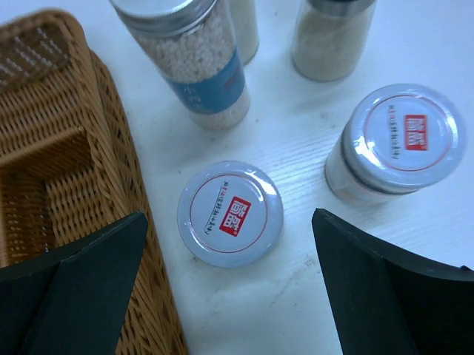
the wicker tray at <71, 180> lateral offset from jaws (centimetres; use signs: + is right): -16
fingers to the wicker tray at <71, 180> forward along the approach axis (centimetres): 10
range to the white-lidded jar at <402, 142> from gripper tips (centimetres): 10
